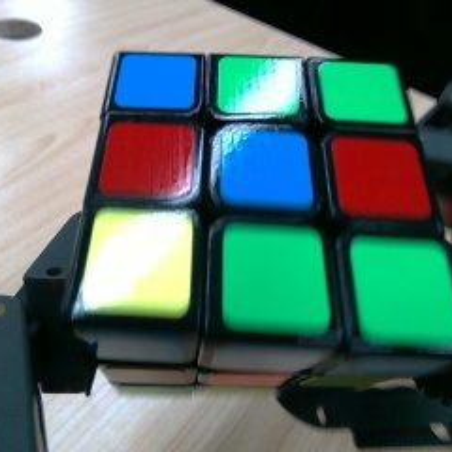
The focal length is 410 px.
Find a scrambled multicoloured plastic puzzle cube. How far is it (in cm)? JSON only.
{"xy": [266, 272], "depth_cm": 6.5}
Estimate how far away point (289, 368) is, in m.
0.072
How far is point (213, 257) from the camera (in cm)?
6.6
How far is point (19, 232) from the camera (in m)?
0.231
